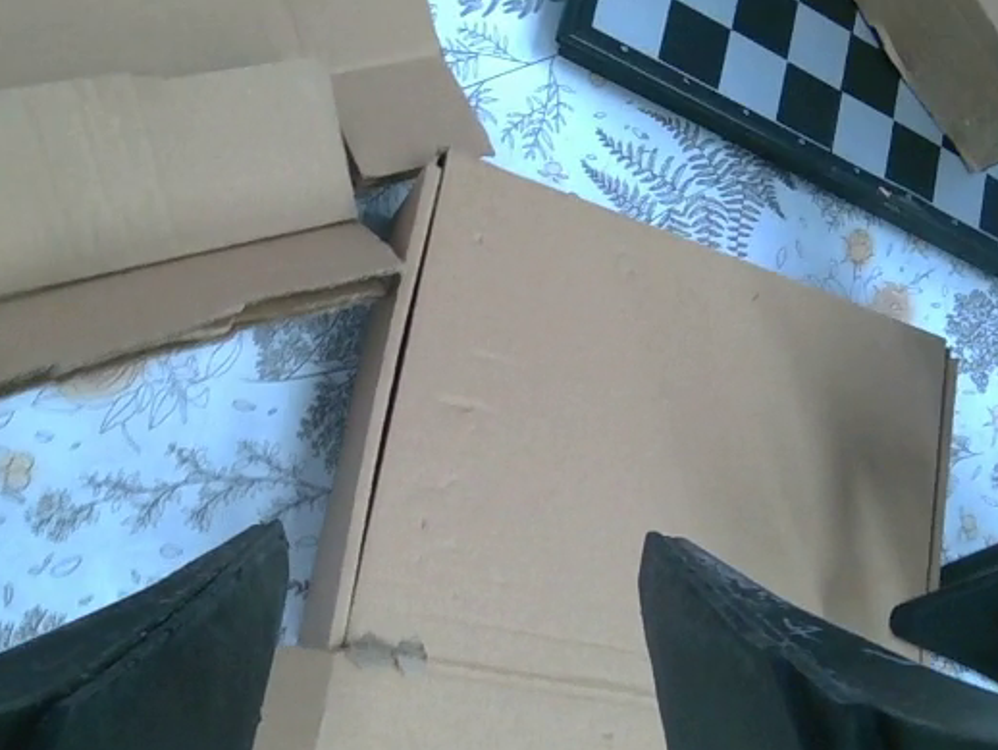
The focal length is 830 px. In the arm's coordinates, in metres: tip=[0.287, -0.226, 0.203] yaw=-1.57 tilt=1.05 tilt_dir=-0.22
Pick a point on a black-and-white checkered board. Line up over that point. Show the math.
Black-and-white checkered board: pixel (748, 51)
Going straight down, the gripper lands at: (290, 560)
Offset right in the image ≈ 0.212 m
Offset up in the image ≈ 0.250 m
Image right, in the arm's axes = (cos(yaw), sin(yaw)) = (cos(-1.57), sin(-1.57)) = (0.001, -1.000)
Image up, in the arm's axes = (-sin(yaw), cos(yaw)) = (1.000, 0.001)
Move = offset right × image right + offset up × image up = 0.212 × (0.001, -1.000) + 0.250 × (1.000, 0.001) = (0.250, -0.212) m
Target = tip + move = (0.287, -0.226) + (0.250, -0.212) = (0.537, -0.438) m
Length of the move = √(0.250² + (-0.212)²) = 0.328 m
Lined up before moving (within 0.02 m)? 0.328 ≥ 0.02, so no
